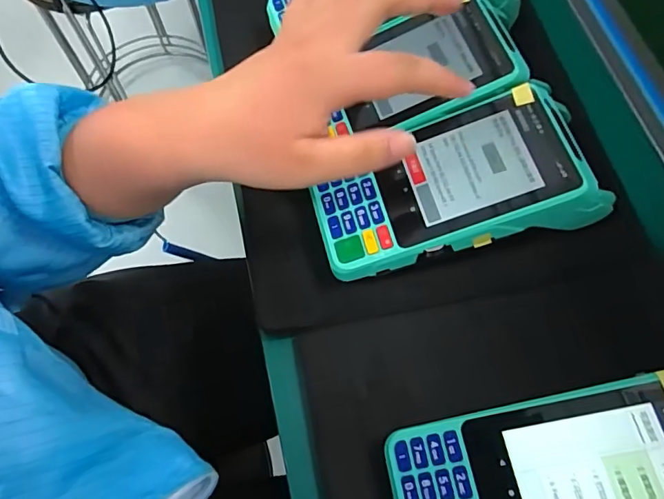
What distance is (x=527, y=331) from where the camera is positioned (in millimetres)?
282

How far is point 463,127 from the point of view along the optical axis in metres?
0.278

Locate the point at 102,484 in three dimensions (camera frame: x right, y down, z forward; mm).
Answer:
(-96, 98, 200)

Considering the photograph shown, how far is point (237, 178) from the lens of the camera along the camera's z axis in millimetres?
247

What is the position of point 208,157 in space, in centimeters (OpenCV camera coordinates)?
(-6.2, -4.6, 24.1)

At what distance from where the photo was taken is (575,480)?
0.213 meters

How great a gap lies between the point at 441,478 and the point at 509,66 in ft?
0.748

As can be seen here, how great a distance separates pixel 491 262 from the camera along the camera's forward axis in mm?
295

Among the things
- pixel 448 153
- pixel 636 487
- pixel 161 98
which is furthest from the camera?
pixel 448 153

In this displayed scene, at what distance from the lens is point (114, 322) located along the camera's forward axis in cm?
45.8

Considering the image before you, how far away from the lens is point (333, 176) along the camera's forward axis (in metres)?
0.230

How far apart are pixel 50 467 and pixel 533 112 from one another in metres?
0.286

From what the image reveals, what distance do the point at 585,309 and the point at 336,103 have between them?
191 mm

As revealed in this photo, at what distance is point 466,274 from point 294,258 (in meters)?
0.106

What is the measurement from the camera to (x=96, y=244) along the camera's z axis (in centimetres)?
26.6

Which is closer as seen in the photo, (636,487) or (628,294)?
(636,487)

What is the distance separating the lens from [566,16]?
376mm

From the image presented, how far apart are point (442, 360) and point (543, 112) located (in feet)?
0.496

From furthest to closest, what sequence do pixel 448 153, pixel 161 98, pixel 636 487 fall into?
pixel 448 153 > pixel 161 98 > pixel 636 487

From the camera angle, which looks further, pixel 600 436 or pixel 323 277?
pixel 323 277

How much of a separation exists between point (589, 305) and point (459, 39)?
7.04 inches

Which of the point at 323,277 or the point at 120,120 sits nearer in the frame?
the point at 120,120

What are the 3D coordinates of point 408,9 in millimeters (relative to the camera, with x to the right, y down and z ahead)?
(37, -115, 230)
